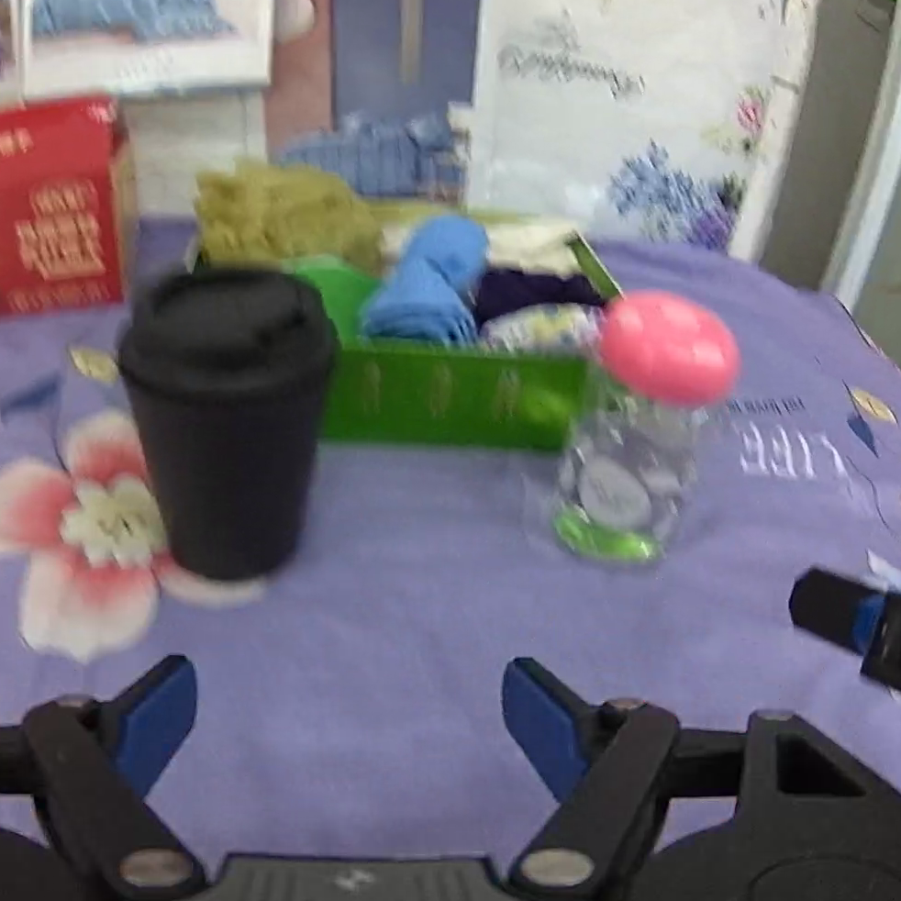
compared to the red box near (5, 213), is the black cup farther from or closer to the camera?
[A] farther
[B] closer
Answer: [B]
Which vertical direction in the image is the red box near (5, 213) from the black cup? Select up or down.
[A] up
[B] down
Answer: [A]
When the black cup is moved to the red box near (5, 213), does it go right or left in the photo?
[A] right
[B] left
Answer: [B]
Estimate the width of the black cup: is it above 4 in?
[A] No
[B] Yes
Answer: [A]
